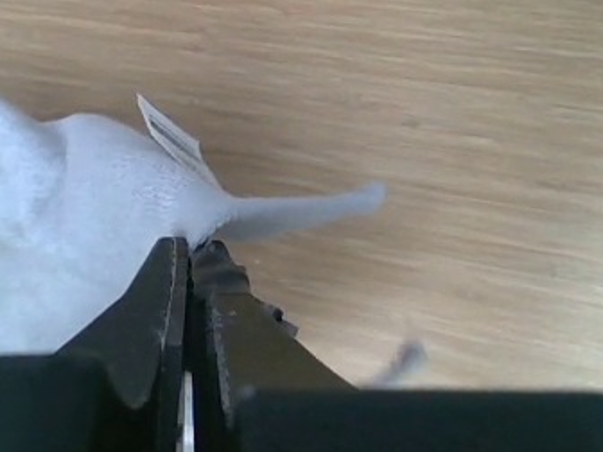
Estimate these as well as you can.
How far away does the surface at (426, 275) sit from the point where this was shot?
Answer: approximately 0.42 m
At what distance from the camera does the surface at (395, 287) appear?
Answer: approximately 0.42 m
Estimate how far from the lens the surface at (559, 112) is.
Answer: approximately 0.40 m
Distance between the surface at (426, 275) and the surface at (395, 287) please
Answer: approximately 0.02 m
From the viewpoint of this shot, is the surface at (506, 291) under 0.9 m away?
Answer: yes
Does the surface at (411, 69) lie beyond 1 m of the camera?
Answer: no
